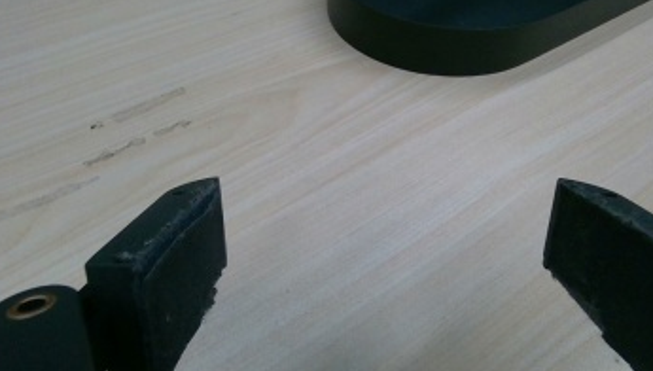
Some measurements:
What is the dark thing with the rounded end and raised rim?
It looks like a shallow tray or similar container, only partly in view.
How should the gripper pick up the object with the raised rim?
It could pinch the raised wall with one finger inside and one outside, then lift slowly while keeping it level.
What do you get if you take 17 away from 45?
Taking 17 away from 45 leaves 28.
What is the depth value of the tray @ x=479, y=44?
Around 21.4 cm
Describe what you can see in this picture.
Two dark gripper fingers with rough, worn edges reach in from the lower left and right over a pale wood-grain surface. A dark, round-ended tray-like object is partly visible at the top, and there are a few dark scuff marks on the surface at the left.
